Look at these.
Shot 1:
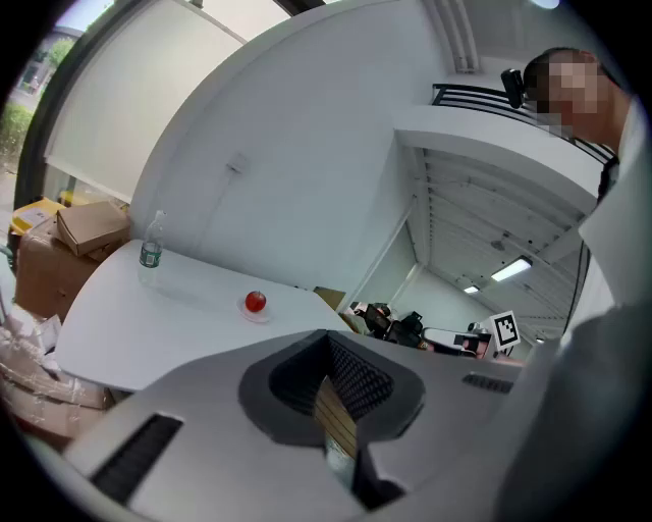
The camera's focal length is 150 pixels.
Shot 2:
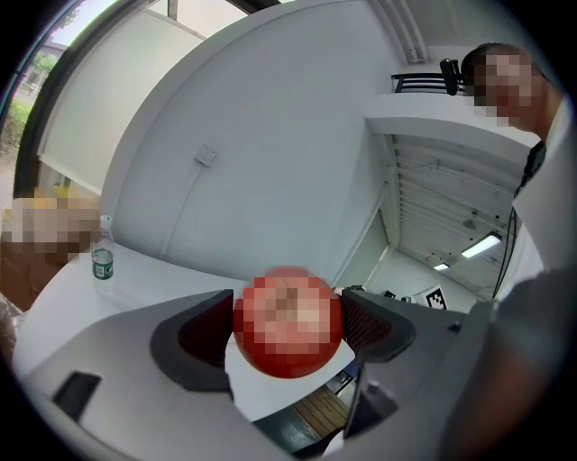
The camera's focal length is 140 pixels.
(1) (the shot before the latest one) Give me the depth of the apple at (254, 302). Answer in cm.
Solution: About 53 centimeters from the camera.
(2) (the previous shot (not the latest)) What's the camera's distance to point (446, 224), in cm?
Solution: 249 centimeters from the camera.
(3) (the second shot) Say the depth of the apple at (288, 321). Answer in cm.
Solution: It's 6 centimeters away.
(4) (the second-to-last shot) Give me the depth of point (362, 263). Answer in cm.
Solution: About 188 centimeters from the camera.
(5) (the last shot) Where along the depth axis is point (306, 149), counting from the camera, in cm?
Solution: The depth is 76 centimeters.
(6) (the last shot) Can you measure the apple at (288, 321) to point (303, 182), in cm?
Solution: Approximately 87 centimeters.
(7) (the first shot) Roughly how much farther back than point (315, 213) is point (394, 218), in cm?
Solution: Estimated 92 centimeters.
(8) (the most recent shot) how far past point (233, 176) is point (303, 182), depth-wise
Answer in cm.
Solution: Close to 26 centimeters.
